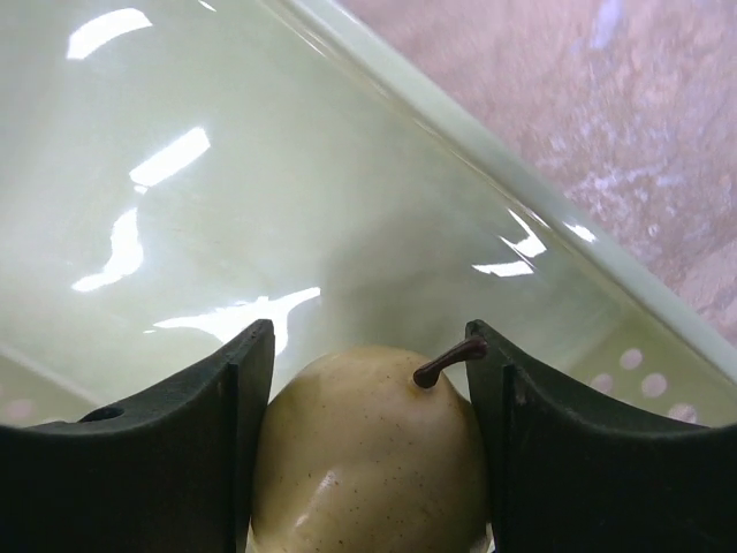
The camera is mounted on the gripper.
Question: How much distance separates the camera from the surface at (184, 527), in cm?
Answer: about 7.7 cm

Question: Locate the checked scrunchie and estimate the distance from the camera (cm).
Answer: not in frame

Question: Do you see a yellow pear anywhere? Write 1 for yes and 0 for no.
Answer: 1

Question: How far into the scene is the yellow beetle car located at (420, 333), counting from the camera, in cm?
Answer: no yellow beetle car in this image

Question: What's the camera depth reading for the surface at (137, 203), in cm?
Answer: about 17.3 cm

